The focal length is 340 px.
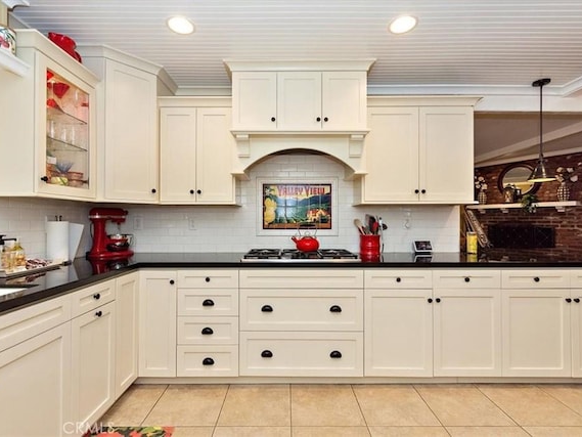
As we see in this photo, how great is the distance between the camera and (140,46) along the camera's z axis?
93.4 inches

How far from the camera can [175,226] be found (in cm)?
308

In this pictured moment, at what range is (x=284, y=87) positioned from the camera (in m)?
2.58

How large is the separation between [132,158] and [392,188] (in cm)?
206

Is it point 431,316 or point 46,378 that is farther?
point 431,316

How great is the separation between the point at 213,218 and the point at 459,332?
219cm

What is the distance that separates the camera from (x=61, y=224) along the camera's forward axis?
230cm

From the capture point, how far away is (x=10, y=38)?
5.74 feet

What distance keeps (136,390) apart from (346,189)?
2.30 metres

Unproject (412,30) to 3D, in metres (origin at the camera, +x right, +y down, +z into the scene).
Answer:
(0.79, -1.22, 2.20)

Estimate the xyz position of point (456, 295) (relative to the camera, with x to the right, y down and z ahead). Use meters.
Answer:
(1.18, 0.55, 2.43)

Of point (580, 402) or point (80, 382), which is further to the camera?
point (580, 402)

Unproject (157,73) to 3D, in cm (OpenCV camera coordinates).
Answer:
(-105, -114, 263)

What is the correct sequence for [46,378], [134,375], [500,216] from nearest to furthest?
[46,378] → [134,375] → [500,216]

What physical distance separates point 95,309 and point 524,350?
112 inches

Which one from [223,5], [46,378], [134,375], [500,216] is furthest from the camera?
[500,216]

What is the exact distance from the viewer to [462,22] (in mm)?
2120

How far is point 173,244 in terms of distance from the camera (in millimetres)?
3080

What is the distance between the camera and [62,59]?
2.00m

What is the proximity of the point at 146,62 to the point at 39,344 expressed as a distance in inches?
81.1

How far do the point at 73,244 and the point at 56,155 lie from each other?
0.74m

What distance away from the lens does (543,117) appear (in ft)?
12.0
